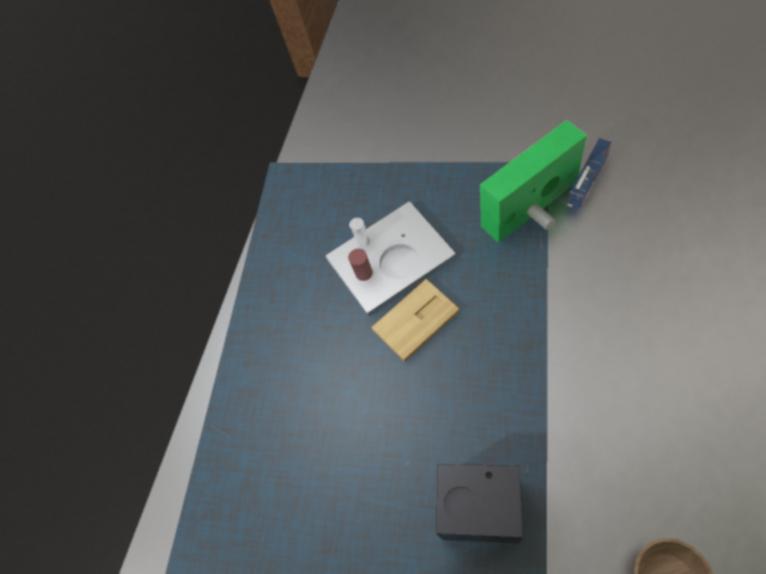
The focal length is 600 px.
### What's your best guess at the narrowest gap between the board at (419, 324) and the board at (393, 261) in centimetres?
0.5

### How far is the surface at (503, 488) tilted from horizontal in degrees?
0

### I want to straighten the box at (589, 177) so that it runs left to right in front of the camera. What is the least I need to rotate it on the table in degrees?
59

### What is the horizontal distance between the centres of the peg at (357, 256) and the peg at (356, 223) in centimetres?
4.1

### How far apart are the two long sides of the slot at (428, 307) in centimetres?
1.1

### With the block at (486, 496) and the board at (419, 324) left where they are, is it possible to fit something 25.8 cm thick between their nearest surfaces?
No

